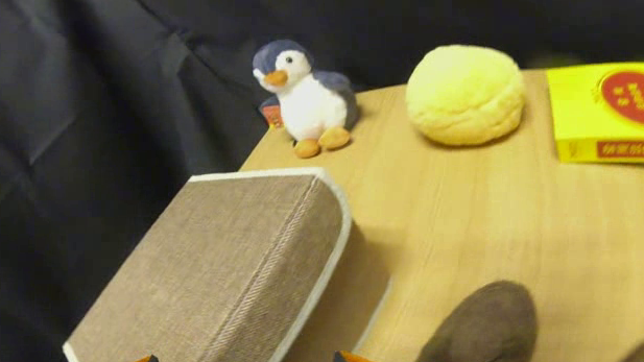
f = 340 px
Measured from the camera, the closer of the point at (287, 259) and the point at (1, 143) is the point at (287, 259).
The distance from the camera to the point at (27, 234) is 21.8 in.
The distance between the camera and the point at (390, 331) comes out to 11.6 in.
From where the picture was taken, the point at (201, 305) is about 7.6 in away.
